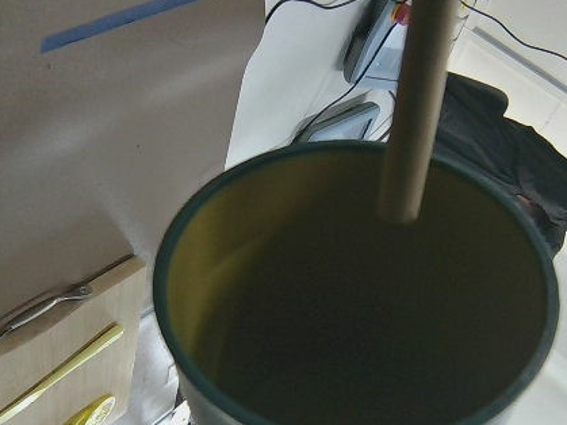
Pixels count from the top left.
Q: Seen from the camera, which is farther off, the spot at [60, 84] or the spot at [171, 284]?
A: the spot at [60, 84]
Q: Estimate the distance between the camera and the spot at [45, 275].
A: 0.521 meters
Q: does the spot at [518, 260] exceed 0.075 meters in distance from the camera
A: yep
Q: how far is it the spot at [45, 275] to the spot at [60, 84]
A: 0.186 meters
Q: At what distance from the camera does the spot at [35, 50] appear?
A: 0.372 meters
